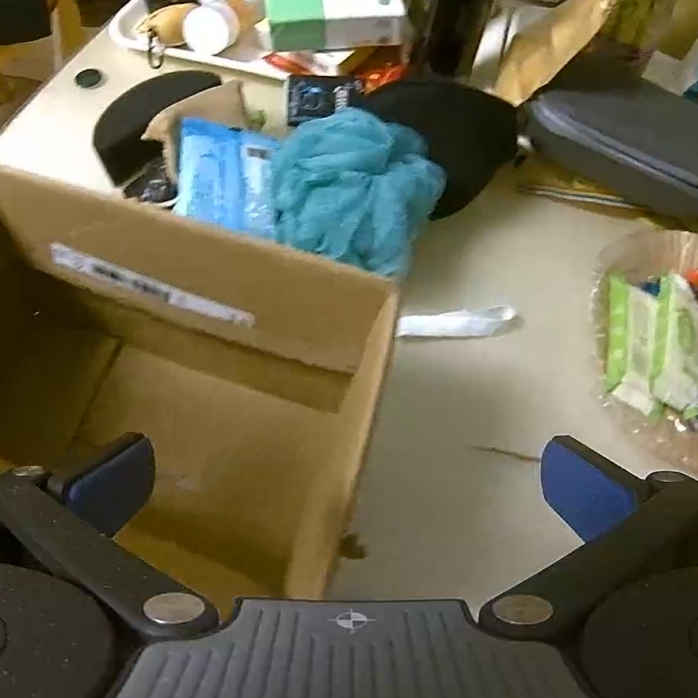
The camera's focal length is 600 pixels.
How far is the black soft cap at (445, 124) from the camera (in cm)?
47.3
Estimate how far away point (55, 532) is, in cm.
6.9
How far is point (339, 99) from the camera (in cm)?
52.9
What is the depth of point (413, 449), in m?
0.401
